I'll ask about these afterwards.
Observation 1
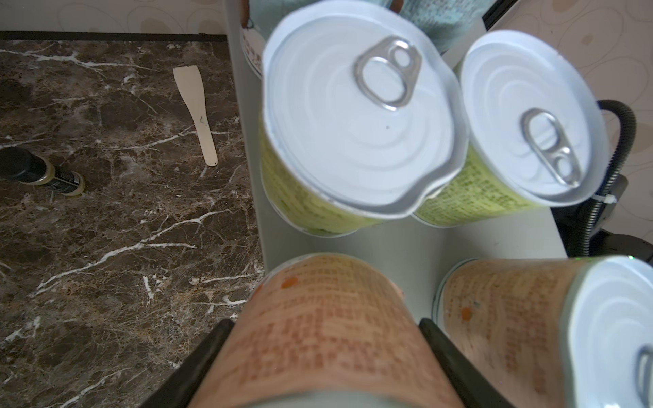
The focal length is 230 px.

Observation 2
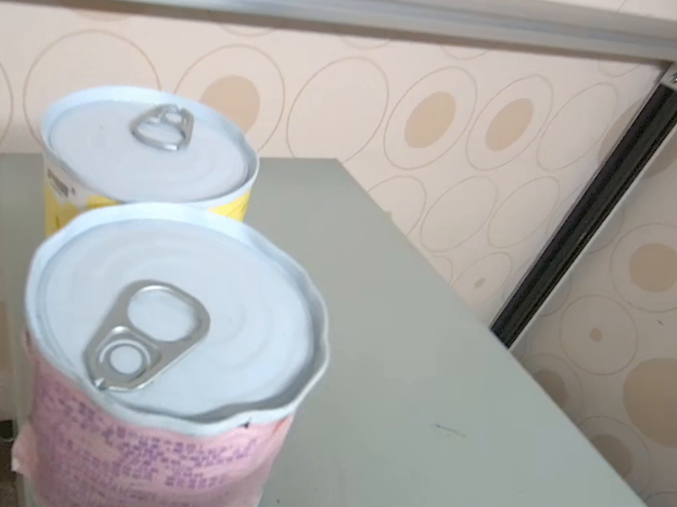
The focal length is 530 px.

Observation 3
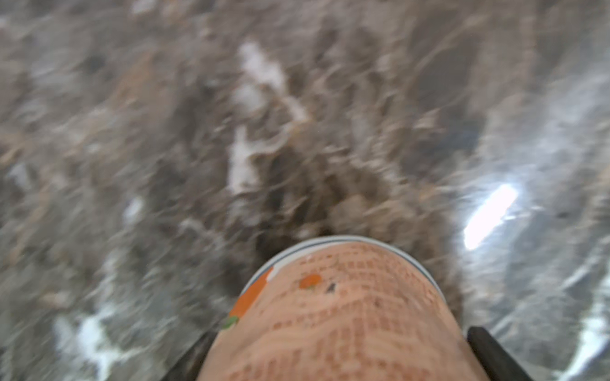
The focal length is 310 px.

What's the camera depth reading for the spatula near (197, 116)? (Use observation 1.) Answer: About 467 mm from the camera.
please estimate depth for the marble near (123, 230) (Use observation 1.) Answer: About 400 mm.
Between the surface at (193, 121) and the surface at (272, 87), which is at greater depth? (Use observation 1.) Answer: the surface at (193, 121)
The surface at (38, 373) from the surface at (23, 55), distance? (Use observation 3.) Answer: It's about 114 mm.
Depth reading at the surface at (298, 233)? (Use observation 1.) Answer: About 122 mm.
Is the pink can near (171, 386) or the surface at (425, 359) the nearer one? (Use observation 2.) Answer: Should be the pink can near (171, 386).
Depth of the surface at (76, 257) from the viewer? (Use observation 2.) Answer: Looks like 123 mm.
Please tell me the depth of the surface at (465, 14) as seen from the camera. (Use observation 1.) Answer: It's roughly 119 mm from the lens.
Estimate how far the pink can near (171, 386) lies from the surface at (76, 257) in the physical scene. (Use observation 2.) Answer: 43 mm or so.
